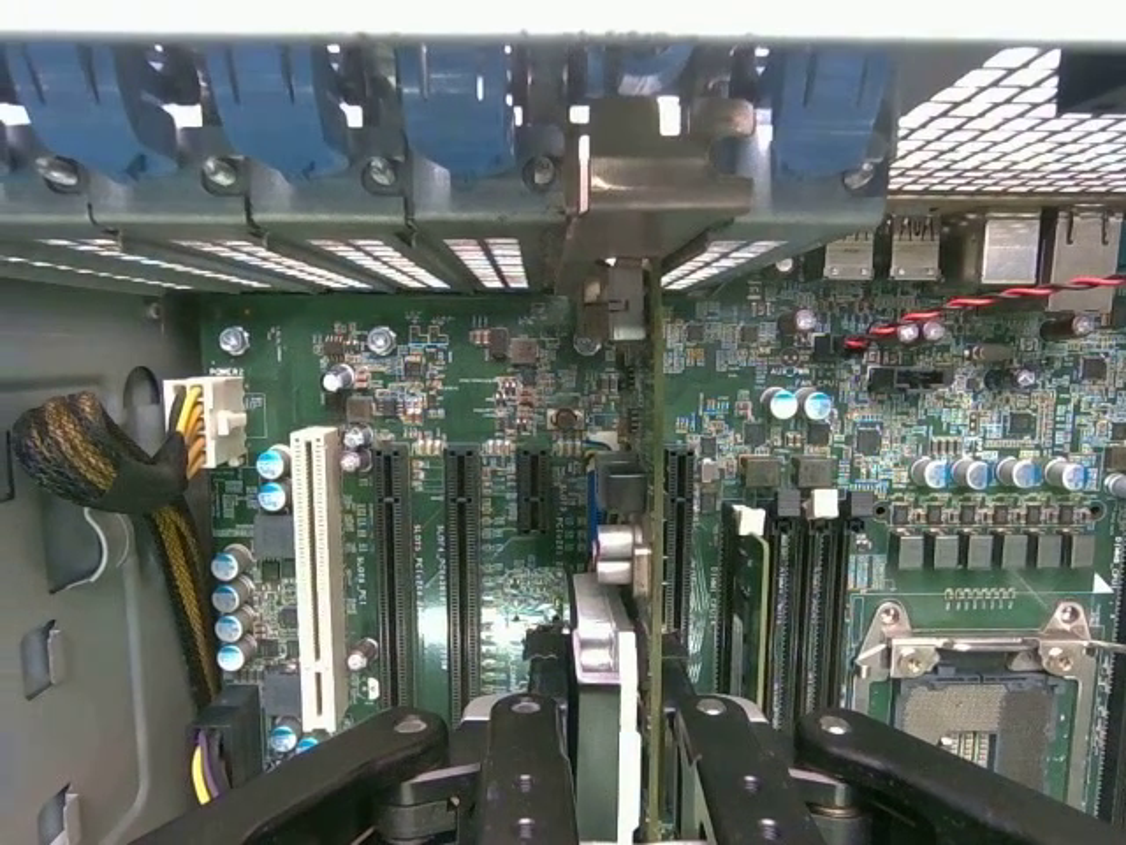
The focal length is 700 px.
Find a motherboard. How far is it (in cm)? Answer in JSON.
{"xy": [986, 405], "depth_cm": 20.3}
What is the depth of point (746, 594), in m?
0.186
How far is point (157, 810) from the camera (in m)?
0.186
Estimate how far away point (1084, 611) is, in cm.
21.0
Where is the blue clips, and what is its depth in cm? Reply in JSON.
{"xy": [460, 106], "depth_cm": 7.4}
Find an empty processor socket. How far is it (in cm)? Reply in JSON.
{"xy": [977, 676], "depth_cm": 21.0}
